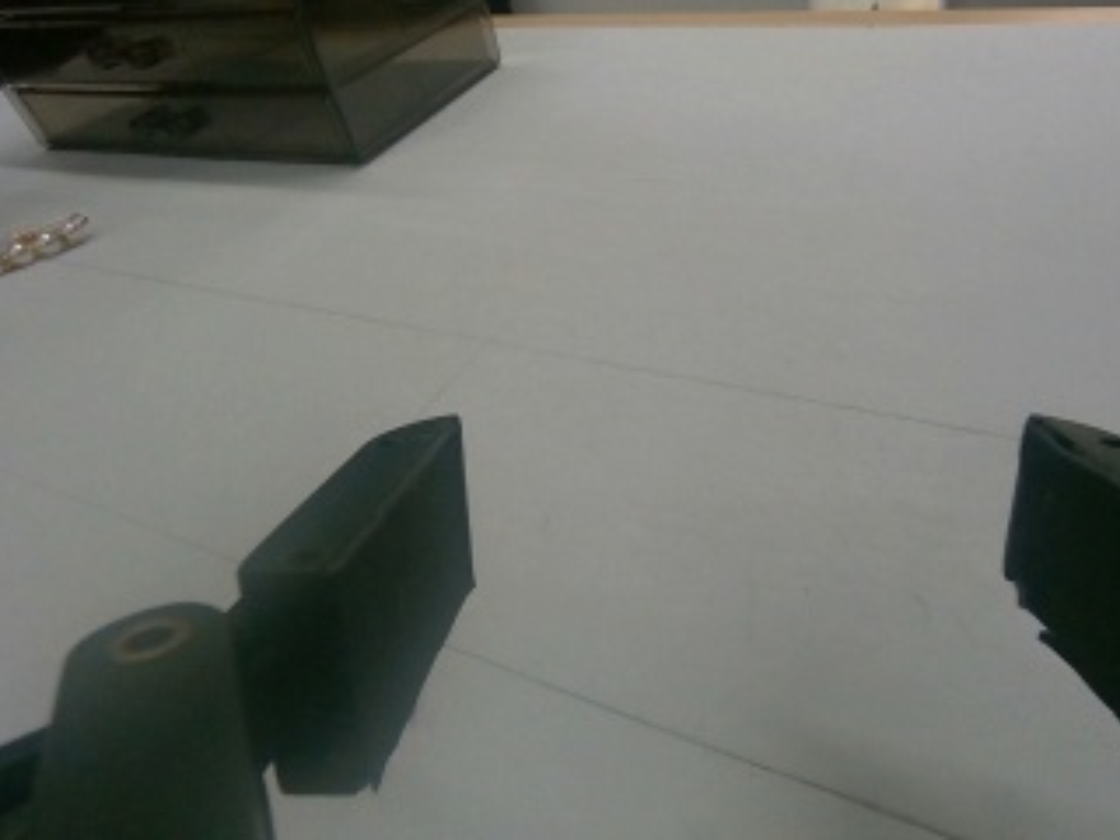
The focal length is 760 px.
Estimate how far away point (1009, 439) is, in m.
0.180
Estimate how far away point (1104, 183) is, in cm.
25.9
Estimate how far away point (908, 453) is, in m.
0.181
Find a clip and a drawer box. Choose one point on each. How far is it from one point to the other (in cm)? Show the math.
Clip: pixel (12, 250), depth: about 31.9 cm
Drawer box: pixel (246, 68), depth: about 33.6 cm
Offset in the image plane: about 12.3 cm
Depth offset = 33.6 - 31.9 = 1.7 cm
Total distance = sqrt(offset in the image plane^2 + depth offset^2) = sqrt(12.3^2 + 1.7^2) = 12.4 cm
